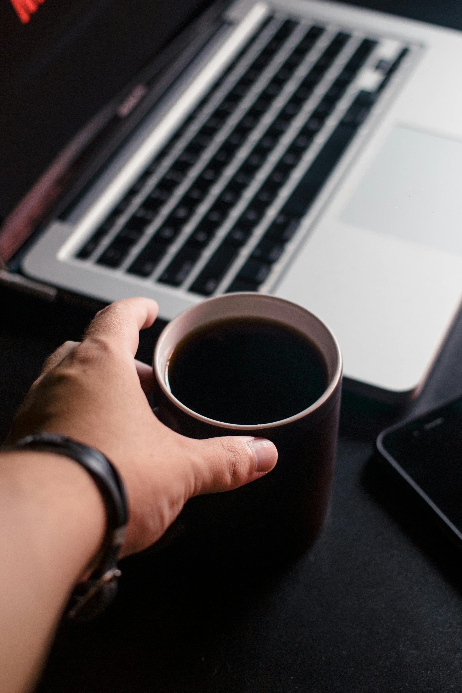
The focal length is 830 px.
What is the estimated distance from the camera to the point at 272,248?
696 millimetres

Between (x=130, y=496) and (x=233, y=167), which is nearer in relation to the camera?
(x=130, y=496)

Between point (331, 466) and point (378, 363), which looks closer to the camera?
point (331, 466)

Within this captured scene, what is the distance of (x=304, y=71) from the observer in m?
0.85

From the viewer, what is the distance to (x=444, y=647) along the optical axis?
522mm

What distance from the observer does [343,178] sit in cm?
76

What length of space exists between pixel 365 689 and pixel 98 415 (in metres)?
0.25

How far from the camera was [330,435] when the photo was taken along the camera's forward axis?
47 centimetres

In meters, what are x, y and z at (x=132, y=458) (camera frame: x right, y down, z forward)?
(-0.05, 0.05, 0.41)

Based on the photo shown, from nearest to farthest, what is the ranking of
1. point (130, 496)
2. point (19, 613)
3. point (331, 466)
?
point (19, 613)
point (130, 496)
point (331, 466)

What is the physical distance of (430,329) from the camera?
2.10ft

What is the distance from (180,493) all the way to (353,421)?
0.81ft

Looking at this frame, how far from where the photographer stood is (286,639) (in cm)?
53

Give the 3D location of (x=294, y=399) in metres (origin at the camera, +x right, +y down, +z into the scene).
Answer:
(0.04, 0.03, 0.47)

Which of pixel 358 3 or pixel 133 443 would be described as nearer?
pixel 133 443

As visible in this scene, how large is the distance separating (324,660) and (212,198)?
0.40 metres

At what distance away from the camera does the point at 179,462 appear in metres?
0.41

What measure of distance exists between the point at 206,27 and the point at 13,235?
37 centimetres

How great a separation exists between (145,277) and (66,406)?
27 centimetres

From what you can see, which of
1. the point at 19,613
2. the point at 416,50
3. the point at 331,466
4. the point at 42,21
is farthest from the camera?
the point at 416,50

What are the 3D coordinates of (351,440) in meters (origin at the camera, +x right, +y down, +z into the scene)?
(0.09, 0.07, 0.62)

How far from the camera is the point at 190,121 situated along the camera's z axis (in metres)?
0.81

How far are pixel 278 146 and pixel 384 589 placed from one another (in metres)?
0.42
